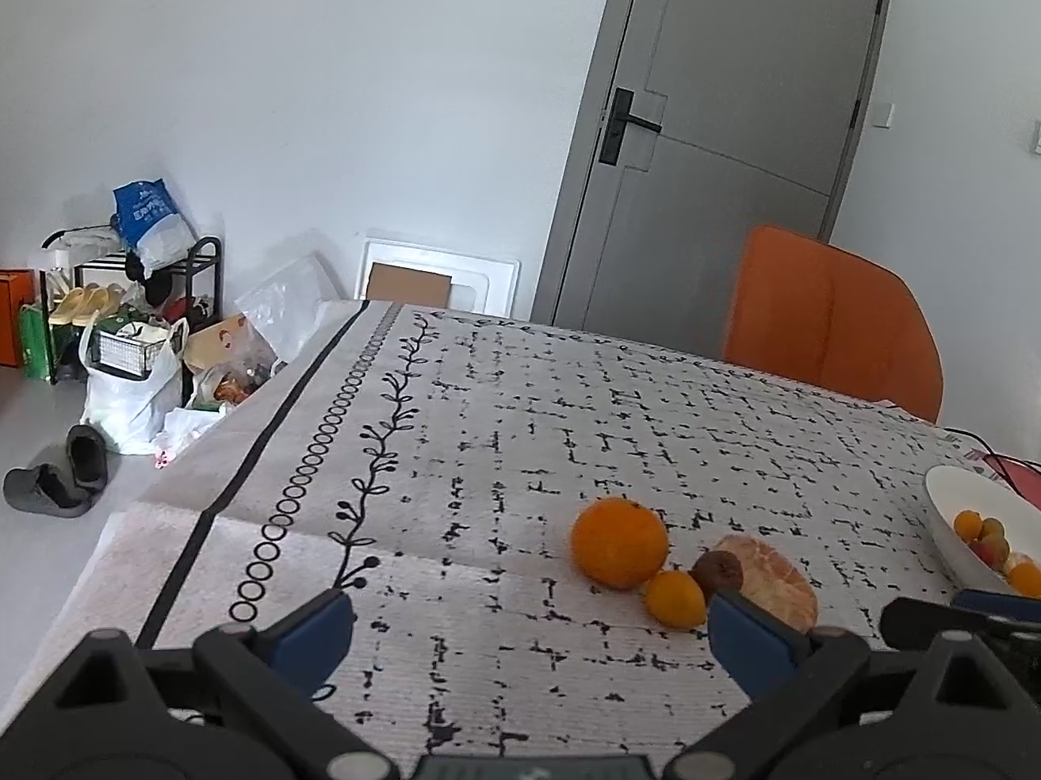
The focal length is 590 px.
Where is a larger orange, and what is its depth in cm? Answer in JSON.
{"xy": [619, 544], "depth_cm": 25.1}
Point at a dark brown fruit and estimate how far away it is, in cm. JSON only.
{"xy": [717, 569], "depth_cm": 26.0}
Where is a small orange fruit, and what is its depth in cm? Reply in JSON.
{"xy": [672, 598], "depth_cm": 24.1}
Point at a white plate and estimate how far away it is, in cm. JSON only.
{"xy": [954, 490], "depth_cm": 39.0}
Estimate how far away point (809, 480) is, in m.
0.39
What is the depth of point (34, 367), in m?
1.53
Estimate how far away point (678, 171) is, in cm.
158.4
